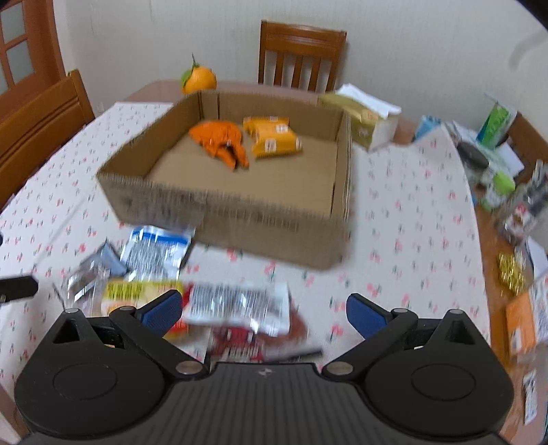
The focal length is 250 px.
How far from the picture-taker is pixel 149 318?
3.70 inches

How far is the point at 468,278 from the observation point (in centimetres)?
25.1

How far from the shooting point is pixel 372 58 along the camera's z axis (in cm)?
89.3

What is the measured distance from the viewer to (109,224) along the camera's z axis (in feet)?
0.907

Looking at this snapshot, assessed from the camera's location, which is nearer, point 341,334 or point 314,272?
point 341,334

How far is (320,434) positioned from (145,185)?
0.739ft

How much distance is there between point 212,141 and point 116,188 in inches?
6.21

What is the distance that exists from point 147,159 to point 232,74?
3.670 feet

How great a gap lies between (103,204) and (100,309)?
187 millimetres

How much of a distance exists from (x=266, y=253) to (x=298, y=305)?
2.31 inches

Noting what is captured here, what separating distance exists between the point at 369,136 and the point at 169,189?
33.3 cm

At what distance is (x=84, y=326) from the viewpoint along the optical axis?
0.221 feet

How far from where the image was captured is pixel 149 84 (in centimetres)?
58.9

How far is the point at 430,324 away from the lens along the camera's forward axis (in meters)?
0.077

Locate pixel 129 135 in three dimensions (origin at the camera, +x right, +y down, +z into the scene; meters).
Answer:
(-0.254, -0.188, 0.405)

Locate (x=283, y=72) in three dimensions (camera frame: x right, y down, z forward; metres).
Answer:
(0.084, -0.769, 1.028)

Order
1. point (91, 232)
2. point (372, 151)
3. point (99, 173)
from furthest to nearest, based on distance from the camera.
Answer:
point (372, 151)
point (91, 232)
point (99, 173)

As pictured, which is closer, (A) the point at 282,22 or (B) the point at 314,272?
(B) the point at 314,272

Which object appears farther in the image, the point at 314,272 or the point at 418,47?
the point at 418,47

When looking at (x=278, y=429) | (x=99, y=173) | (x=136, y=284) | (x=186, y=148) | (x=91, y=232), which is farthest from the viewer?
(x=186, y=148)

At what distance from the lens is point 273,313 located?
0.206 m

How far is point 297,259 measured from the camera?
24.3 centimetres

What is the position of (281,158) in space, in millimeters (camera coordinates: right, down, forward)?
(22, -108, 347)
